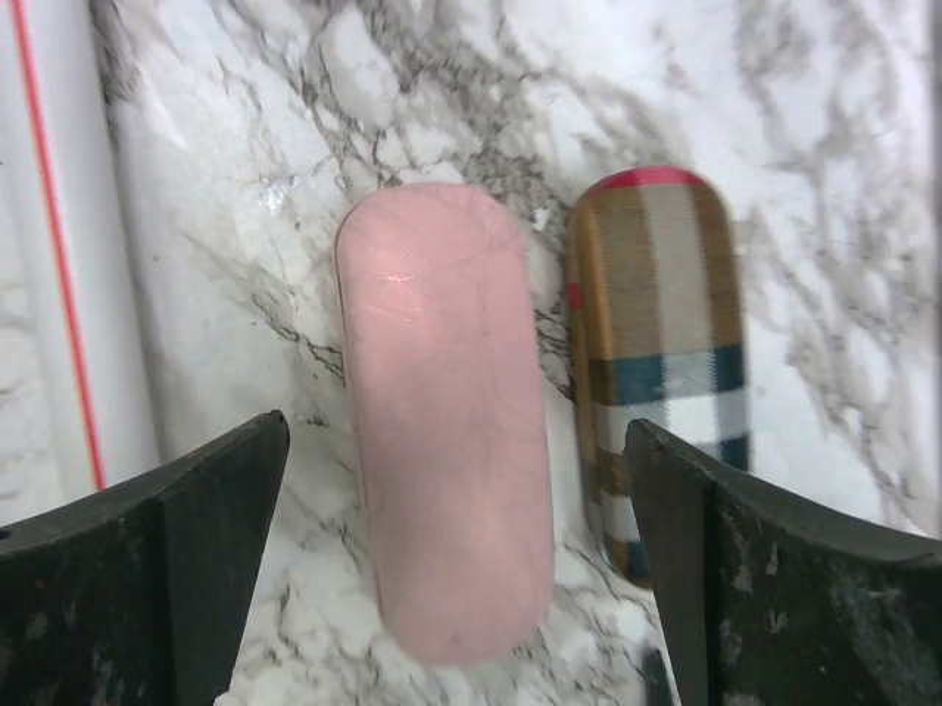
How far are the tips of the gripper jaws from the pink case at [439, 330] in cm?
4.0 centimetres.
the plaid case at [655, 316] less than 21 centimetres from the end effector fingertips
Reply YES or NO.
YES.
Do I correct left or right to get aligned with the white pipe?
Left.
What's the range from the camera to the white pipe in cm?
15.1 centimetres.
